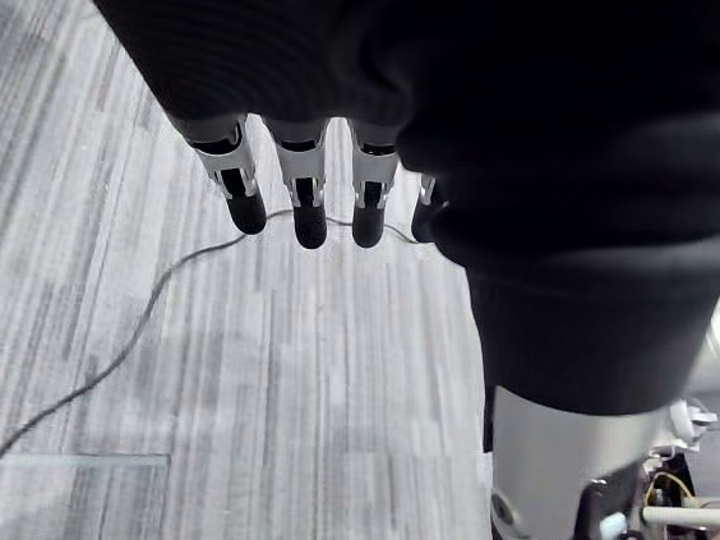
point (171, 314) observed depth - 626 mm
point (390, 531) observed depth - 673 mm
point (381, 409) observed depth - 758 mm
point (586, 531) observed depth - 47 mm
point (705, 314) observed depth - 41 mm
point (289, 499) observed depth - 603 mm
